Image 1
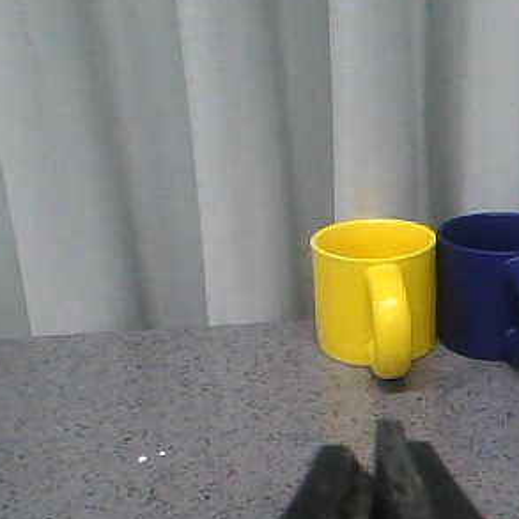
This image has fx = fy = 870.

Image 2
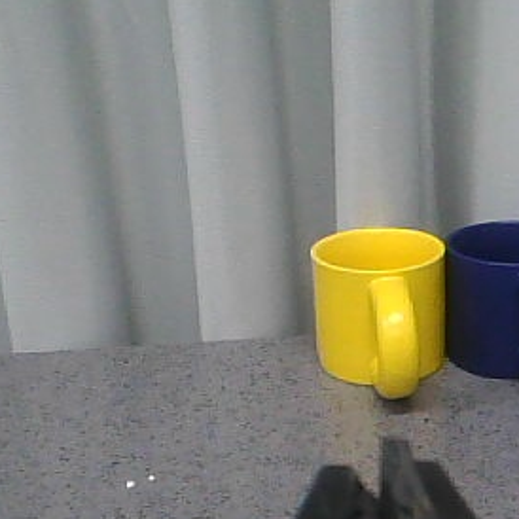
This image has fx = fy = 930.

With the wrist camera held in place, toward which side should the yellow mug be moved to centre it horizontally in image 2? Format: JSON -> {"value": "left"}
